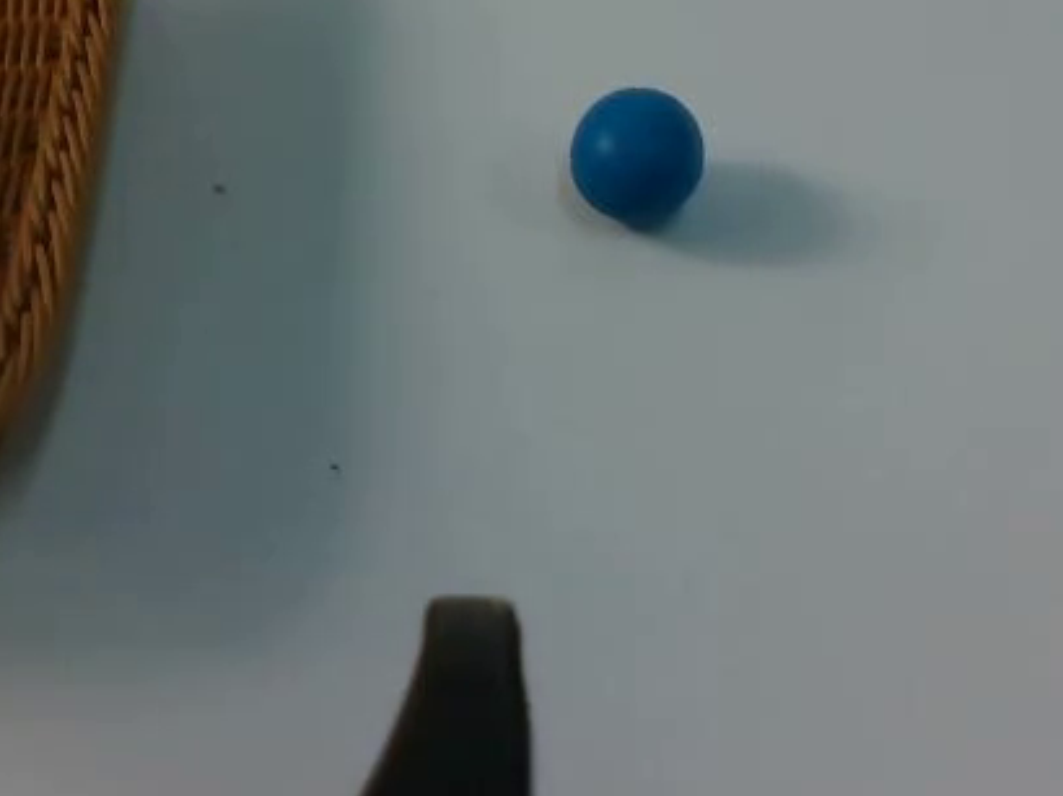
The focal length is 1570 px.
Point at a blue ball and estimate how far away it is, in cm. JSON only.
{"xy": [636, 149], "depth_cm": 49.5}
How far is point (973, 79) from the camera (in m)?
0.567
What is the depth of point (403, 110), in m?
0.563
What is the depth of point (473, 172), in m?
0.541
